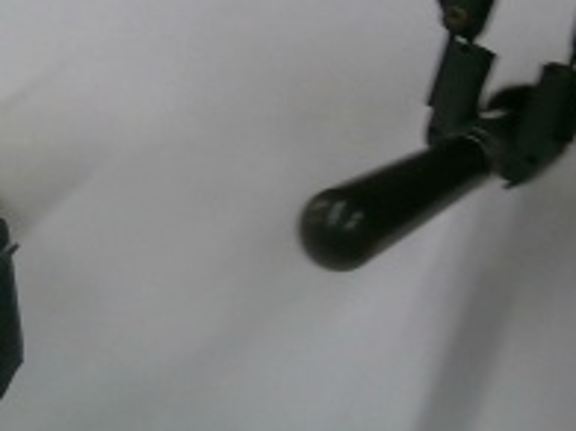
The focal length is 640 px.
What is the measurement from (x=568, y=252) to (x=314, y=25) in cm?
22.2

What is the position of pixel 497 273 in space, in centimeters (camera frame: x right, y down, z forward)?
(8.8, 2.4, 27.7)

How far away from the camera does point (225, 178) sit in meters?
0.310

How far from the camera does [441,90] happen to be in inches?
8.19

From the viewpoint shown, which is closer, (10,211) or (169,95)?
(10,211)

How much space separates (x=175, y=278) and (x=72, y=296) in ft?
0.138

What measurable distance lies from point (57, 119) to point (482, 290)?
230 mm

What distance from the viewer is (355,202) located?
4.84 inches

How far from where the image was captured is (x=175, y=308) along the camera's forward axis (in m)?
0.254

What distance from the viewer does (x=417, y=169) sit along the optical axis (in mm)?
148

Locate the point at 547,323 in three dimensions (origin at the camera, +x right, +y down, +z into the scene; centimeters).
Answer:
(10.2, 4.2, 26.0)

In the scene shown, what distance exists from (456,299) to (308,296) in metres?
0.060

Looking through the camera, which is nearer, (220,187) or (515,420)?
(515,420)

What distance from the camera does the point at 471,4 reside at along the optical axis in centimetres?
20.4

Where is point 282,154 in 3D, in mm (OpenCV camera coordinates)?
(-4, -31, 325)

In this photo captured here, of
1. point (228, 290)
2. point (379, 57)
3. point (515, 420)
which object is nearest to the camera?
point (515, 420)

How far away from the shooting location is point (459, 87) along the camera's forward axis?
204mm

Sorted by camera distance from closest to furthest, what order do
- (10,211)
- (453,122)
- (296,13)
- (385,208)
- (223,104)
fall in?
(385,208)
(453,122)
(10,211)
(223,104)
(296,13)

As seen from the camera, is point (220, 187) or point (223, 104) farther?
point (223, 104)

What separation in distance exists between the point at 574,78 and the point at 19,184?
0.786 feet

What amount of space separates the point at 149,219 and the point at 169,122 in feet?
0.239

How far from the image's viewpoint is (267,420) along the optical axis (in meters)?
0.222

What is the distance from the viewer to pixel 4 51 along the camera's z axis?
1.248 ft
